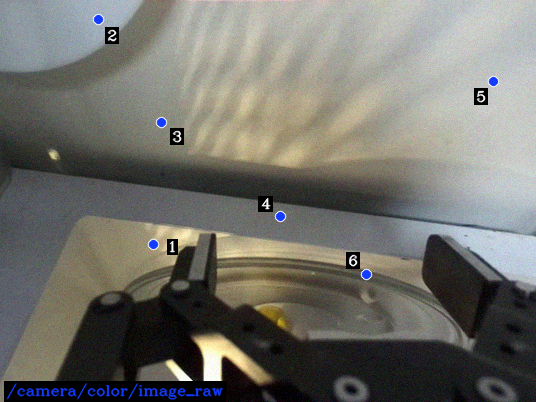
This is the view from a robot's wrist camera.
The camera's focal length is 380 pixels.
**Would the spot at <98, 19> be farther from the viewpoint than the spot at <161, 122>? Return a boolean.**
False

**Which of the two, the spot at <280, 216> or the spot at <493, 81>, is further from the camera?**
spot at <280, 216>

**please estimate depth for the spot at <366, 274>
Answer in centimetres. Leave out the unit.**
21.9

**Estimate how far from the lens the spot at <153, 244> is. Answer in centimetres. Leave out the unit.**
23.8

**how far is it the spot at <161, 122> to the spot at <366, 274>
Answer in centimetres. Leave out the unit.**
14.3

